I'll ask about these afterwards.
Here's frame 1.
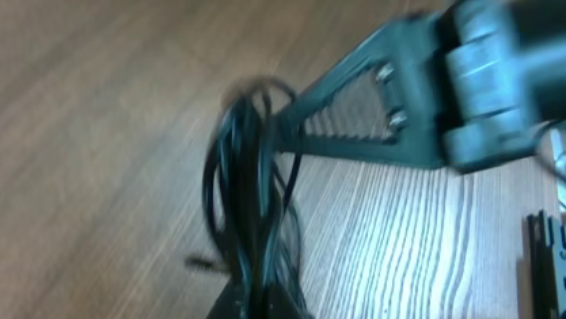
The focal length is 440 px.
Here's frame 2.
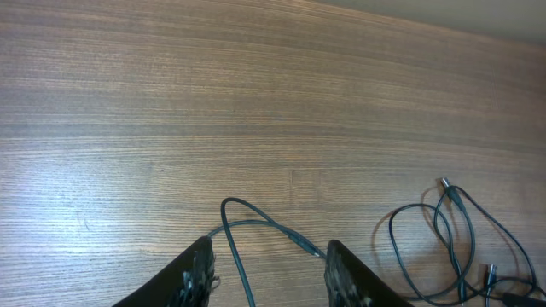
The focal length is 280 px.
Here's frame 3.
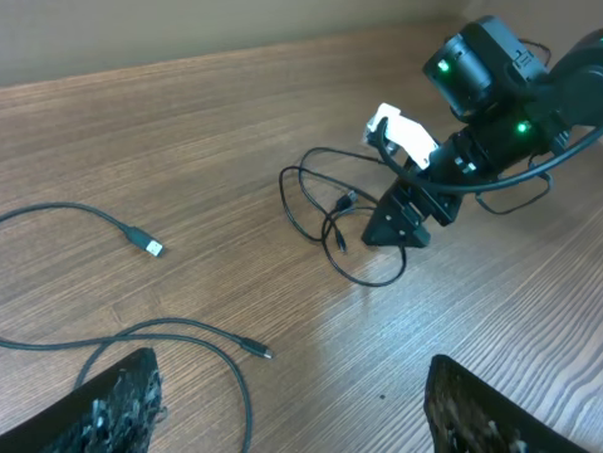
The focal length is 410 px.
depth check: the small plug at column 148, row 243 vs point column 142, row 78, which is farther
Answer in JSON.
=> {"estimate": "point column 142, row 78"}
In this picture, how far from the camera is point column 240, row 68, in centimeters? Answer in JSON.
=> {"estimate_cm": 58.6}
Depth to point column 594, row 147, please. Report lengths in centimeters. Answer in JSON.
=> {"estimate_cm": 83.4}
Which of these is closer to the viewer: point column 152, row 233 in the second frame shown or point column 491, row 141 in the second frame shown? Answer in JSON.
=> {"estimate": "point column 152, row 233 in the second frame shown"}
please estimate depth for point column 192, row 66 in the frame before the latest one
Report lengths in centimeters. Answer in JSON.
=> {"estimate_cm": 35.9}
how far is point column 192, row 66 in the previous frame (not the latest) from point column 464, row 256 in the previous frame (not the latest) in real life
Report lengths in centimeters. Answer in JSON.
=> {"estimate_cm": 44.3}
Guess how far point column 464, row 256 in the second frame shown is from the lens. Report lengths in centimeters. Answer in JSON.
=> {"estimate_cm": 36.9}
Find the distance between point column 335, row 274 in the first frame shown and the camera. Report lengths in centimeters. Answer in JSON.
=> {"estimate_cm": 36.3}
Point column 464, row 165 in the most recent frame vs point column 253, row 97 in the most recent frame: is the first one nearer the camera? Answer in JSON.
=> {"estimate": true}
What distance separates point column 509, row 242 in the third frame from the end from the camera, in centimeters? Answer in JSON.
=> {"estimate_cm": 49.4}
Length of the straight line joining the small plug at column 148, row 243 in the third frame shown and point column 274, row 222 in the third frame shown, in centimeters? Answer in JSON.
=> {"estimate_cm": 13.9}
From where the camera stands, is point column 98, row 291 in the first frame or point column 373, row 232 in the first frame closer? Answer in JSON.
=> {"estimate": "point column 98, row 291 in the first frame"}
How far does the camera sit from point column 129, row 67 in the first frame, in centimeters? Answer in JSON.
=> {"estimate_cm": 36.1}
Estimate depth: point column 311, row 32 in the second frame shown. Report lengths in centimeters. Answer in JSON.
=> {"estimate_cm": 42.3}
